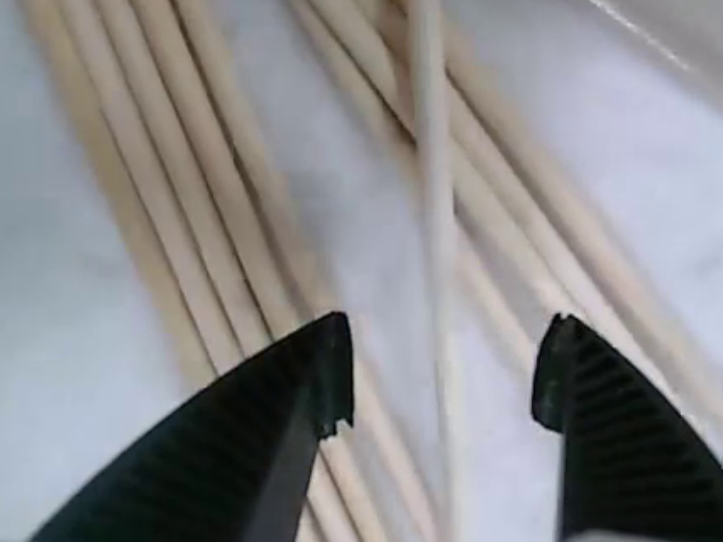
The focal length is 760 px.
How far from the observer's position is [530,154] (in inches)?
5.85

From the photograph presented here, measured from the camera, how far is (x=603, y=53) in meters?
0.148

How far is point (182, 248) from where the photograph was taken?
152 millimetres

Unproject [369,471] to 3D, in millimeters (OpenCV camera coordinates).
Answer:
(2, 44, 170)

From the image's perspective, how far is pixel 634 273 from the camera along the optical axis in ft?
0.520

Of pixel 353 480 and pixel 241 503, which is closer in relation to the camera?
pixel 241 503

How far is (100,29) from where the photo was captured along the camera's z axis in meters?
0.141

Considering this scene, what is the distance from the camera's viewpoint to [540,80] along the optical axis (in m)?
0.149

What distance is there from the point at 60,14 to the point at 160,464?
8.7cm

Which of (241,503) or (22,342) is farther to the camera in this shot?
(22,342)

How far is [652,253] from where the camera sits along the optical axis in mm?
160

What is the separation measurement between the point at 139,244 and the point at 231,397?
5.0 centimetres

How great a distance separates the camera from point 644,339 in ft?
0.535

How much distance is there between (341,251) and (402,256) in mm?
13

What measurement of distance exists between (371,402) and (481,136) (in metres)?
0.061

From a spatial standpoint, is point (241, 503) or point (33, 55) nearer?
point (241, 503)

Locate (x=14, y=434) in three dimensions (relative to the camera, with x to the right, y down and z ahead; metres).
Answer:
(-0.071, 0.033, 0.161)

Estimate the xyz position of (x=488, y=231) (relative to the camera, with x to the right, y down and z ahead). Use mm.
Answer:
(26, -8, 154)

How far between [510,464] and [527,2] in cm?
9.9

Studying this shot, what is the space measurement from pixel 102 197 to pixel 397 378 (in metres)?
0.071

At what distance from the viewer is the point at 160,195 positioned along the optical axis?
14.9cm
